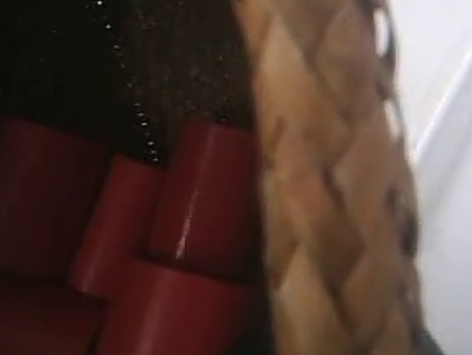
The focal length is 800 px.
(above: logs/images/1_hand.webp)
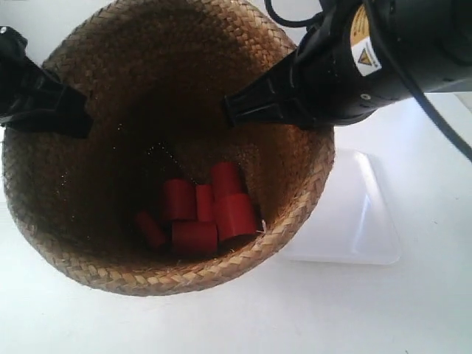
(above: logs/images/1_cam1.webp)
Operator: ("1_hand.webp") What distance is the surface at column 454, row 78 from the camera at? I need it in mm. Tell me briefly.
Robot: Around 466 mm.
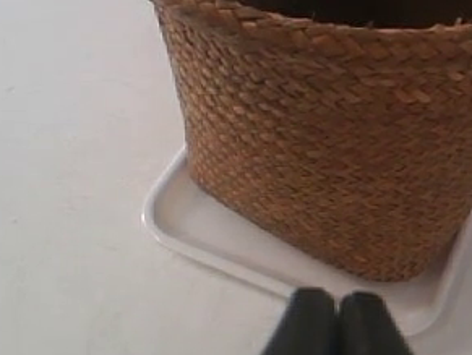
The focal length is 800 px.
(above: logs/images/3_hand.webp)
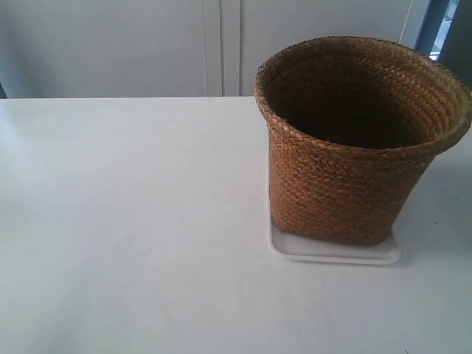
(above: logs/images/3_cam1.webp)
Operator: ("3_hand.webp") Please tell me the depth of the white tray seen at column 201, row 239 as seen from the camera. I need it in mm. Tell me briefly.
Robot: It's 508 mm away.
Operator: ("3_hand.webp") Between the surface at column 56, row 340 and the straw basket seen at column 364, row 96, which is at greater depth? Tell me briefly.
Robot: Looks like the surface at column 56, row 340.
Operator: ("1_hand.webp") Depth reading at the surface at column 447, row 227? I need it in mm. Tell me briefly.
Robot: Depth: 427 mm.
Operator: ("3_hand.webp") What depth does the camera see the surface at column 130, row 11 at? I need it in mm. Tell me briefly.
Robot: The surface at column 130, row 11 sits about 654 mm away.
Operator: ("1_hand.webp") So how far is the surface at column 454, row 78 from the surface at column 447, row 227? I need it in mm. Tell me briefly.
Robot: I'd say 96 mm.
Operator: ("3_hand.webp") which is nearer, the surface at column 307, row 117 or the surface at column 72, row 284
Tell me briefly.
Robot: The surface at column 307, row 117 is closest.
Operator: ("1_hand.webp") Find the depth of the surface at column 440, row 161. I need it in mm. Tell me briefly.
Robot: 443 mm, roughly.
